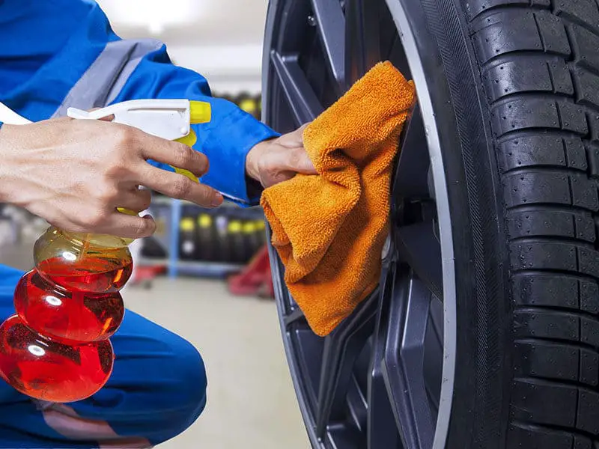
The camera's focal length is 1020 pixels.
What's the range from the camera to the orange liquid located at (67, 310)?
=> 860 millimetres
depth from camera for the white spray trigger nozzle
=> 756 millimetres
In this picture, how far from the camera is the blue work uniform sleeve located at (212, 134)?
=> 915 millimetres
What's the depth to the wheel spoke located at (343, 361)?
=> 981 millimetres
